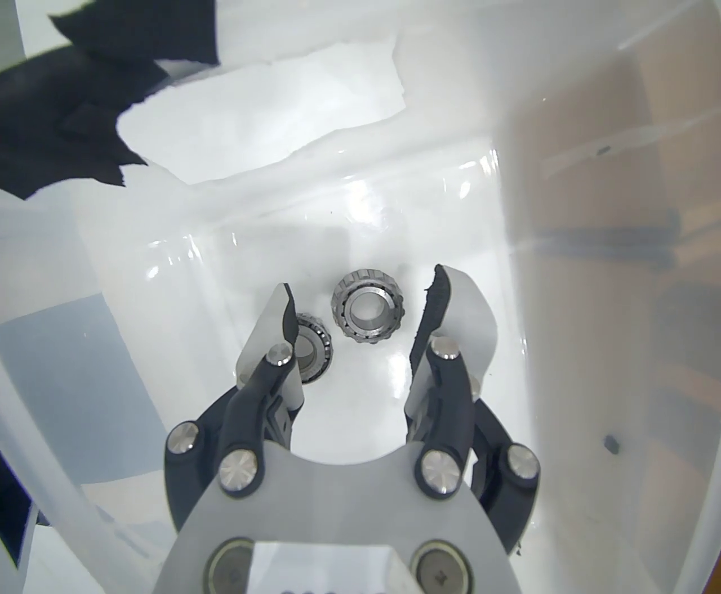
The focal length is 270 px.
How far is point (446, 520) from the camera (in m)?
0.050
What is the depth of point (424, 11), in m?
0.123
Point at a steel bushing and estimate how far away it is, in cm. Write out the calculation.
Pixel: (366, 302)
Edges: (354, 272), (381, 339)
Apparent span = √((381 - 354)² + (339 - 272)²) = 72 px
Physical span ≈ 3.7 cm
Depth = focal length × physical span / apparent span = 270 × 3.7 / 72 = 13.9 cm
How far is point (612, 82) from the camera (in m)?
0.071
